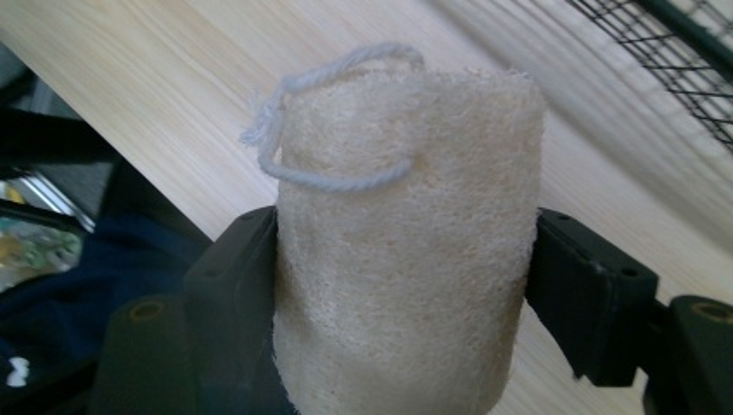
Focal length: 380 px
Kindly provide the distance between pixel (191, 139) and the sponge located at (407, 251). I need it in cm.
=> 19.8 centimetres
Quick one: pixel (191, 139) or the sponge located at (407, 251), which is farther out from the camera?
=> pixel (191, 139)
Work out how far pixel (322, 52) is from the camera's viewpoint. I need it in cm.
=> 18.9 centimetres
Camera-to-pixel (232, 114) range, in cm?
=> 21.3 centimetres
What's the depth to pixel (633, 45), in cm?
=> 14.8 centimetres
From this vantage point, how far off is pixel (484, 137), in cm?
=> 6.8 centimetres
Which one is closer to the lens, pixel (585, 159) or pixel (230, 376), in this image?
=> pixel (230, 376)
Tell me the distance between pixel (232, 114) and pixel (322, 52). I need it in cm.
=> 6.4 centimetres
